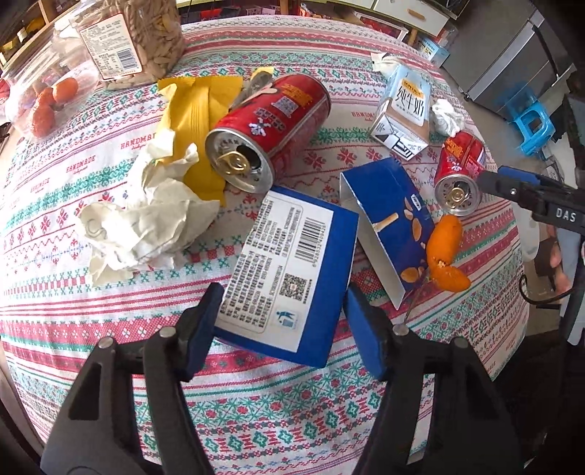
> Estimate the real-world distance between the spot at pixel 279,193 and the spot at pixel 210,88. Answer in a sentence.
It comes to 10.7 cm.
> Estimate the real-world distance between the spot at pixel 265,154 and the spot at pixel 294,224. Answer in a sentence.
It comes to 3.9 cm.
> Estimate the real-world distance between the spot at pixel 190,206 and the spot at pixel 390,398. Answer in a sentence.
It comes to 11.2 cm.
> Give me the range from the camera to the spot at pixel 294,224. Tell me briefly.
Roughly 11.9 cm.
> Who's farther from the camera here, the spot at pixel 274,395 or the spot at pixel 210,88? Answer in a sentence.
The spot at pixel 210,88 is the more distant one.
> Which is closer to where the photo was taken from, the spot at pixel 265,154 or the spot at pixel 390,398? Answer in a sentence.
It looks like the spot at pixel 390,398 is nearer.
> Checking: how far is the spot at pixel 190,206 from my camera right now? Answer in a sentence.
I'd estimate 10.3 cm.
